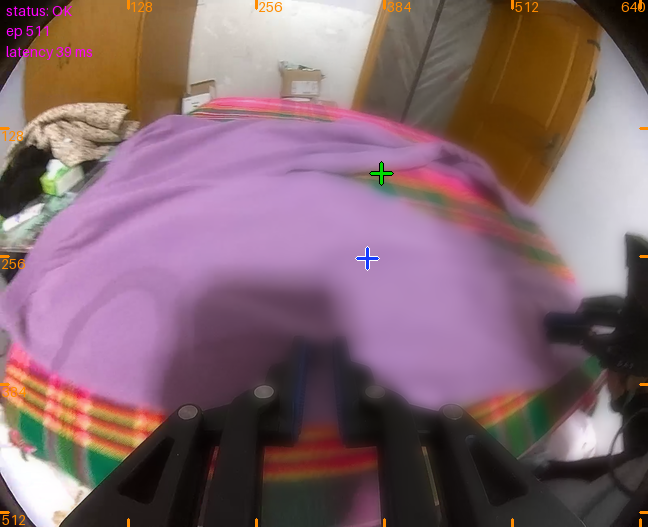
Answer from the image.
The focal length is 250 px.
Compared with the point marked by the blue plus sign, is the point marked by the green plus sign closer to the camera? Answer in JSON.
{"answer": false}
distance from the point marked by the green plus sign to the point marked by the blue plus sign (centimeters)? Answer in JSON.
{"answer_cm": 18.0}
